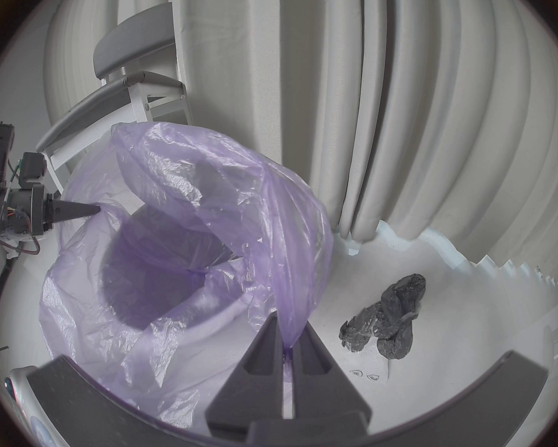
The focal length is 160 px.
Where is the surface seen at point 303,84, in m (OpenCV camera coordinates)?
(0.047, -0.280, 0.266)

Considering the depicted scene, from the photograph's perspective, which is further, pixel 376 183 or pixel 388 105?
pixel 376 183

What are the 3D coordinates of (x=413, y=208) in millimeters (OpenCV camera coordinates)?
(367, -45, 359)

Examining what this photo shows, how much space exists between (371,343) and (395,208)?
38.6 centimetres

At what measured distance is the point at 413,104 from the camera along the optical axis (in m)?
0.19

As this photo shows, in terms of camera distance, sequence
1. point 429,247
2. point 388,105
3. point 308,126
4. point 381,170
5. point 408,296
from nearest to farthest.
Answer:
point 408,296 → point 388,105 → point 381,170 → point 308,126 → point 429,247

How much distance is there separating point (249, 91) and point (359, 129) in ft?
0.92

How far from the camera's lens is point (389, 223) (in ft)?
1.48

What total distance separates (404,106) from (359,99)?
7.9 cm

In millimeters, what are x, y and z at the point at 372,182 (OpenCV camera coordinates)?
(196, -87, 307)

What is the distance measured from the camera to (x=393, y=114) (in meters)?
0.21

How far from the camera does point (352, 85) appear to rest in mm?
211

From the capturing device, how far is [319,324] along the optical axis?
29.2 cm

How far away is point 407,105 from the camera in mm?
191

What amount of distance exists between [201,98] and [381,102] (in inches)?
15.23

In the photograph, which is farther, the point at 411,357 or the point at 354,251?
the point at 354,251

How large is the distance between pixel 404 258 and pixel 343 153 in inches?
13.98

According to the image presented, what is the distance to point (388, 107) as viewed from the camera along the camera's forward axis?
0.684 ft

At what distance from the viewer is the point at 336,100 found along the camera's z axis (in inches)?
9.50

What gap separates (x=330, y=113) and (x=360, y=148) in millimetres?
87

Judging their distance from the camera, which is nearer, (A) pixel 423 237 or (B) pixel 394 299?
(B) pixel 394 299

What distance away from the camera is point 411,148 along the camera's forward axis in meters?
0.30

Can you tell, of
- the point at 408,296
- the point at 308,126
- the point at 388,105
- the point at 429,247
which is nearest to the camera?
the point at 408,296
